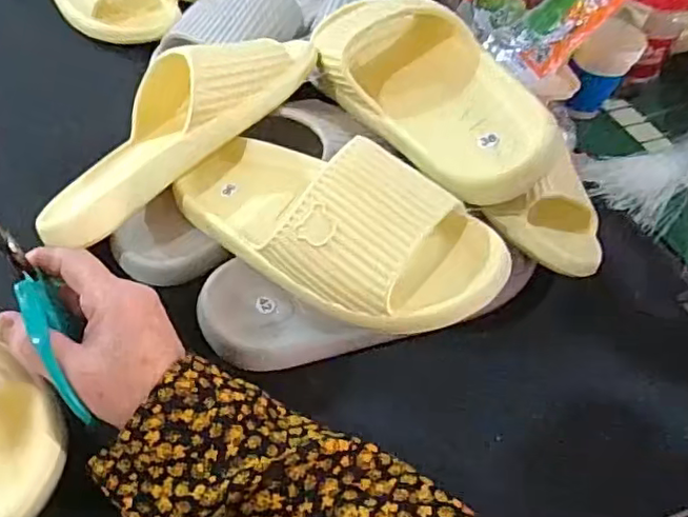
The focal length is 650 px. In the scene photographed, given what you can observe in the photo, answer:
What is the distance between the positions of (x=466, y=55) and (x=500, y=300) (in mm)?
182

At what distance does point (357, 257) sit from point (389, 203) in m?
0.038

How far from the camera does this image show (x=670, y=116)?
885 mm

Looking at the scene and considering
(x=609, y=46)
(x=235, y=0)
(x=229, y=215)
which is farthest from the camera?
(x=609, y=46)

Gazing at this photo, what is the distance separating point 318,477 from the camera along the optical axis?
1.064 ft

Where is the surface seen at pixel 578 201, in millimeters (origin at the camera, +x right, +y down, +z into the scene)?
(169, -41, 512)

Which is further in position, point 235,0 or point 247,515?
point 235,0

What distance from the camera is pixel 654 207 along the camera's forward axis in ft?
2.527

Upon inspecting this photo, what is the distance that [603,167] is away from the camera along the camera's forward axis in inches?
31.02

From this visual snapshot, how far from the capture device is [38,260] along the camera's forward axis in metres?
0.338

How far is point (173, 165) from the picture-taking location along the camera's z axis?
1.473 ft

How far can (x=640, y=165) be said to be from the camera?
79.9 cm

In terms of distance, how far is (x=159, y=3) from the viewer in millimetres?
672

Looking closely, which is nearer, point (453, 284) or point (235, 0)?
point (453, 284)

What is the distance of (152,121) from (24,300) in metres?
0.227

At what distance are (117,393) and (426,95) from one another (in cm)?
32.1

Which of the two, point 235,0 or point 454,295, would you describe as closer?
point 454,295

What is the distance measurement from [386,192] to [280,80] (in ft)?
0.503

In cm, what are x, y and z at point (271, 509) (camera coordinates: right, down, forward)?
(-3.7, 12.6, 31.6)

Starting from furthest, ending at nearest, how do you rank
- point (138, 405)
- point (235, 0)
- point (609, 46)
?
point (609, 46), point (235, 0), point (138, 405)

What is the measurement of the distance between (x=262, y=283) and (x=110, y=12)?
38.4 cm

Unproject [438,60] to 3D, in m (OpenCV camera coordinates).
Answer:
(0.067, -0.148, 0.514)

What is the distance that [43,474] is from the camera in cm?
31.3
